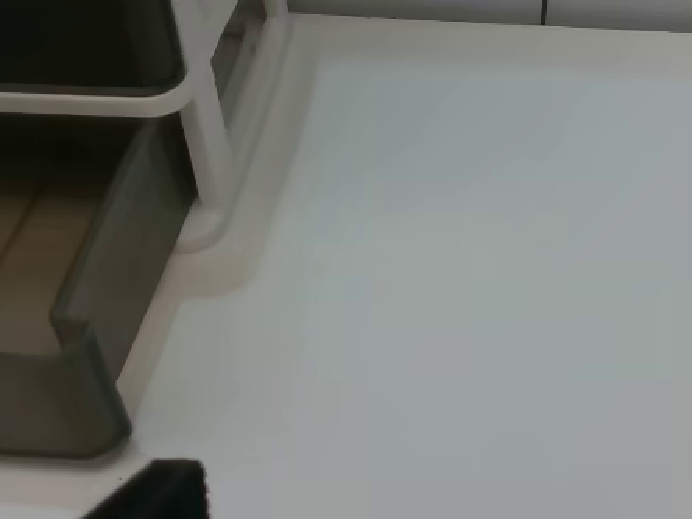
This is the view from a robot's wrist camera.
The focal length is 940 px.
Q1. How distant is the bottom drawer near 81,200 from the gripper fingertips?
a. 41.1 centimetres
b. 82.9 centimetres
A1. a

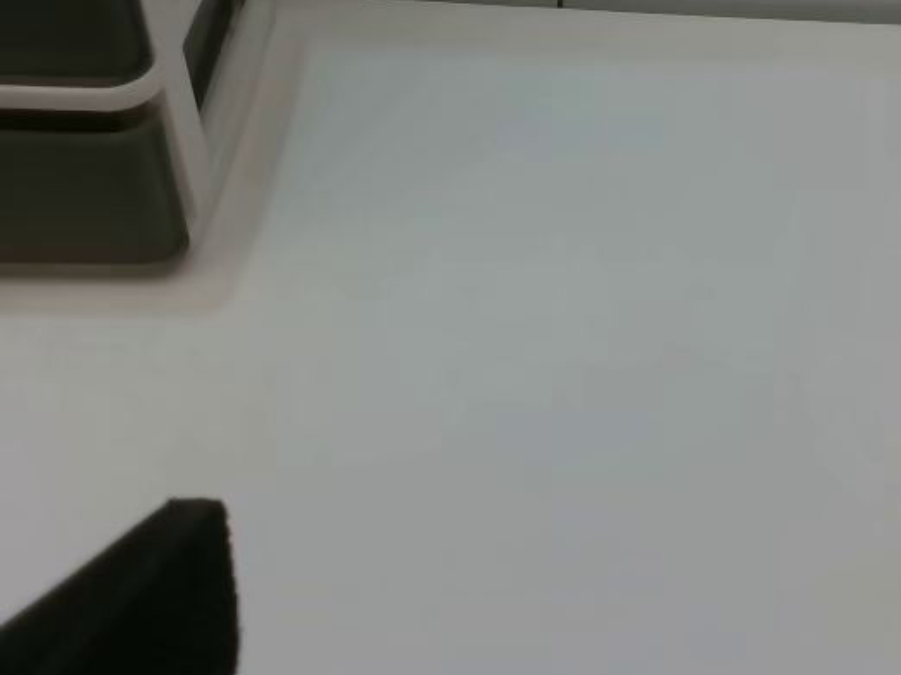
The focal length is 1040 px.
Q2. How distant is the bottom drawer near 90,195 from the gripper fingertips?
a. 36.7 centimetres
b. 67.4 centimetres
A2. a

